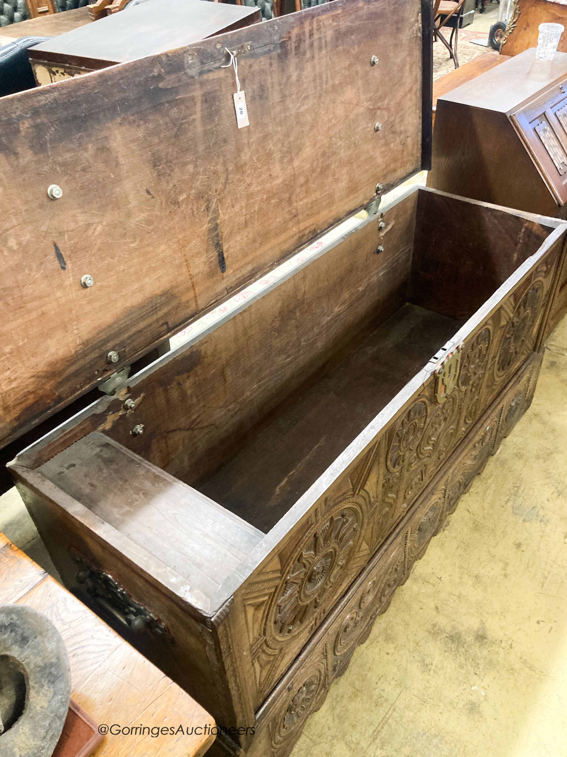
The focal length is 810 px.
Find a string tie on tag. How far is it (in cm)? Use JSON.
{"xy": [235, 67], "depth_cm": 146.4}
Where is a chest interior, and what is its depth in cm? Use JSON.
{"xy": [293, 372], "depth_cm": 200.6}
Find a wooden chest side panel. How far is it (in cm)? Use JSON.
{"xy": [378, 488], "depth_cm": 150.3}
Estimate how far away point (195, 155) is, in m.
1.452
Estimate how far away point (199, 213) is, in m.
1.503
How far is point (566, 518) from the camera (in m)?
1.987
